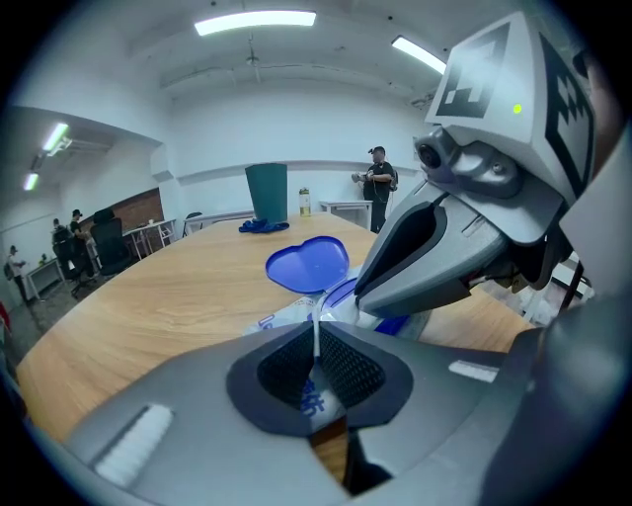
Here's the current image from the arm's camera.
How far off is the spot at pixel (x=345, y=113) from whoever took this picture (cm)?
In camera coordinates, the spot at pixel (x=345, y=113) has a depth of 211.6 centimetres.
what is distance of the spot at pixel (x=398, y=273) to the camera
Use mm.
Relative to the camera, the spot at pixel (x=398, y=273) sits at a depth of 80 millimetres.
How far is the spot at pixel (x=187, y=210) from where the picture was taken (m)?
From where the picture was taken, the spot at pixel (x=187, y=210) is about 2.229 metres away.
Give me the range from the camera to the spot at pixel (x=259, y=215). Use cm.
Looking through the camera, the spot at pixel (x=259, y=215) is about 72.0 centimetres away.
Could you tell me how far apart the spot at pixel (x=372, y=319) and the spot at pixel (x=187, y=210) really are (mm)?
The distance separating the spot at pixel (x=372, y=319) and the spot at pixel (x=187, y=210) is roughly 3323 millimetres.
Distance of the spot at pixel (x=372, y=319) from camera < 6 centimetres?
No.
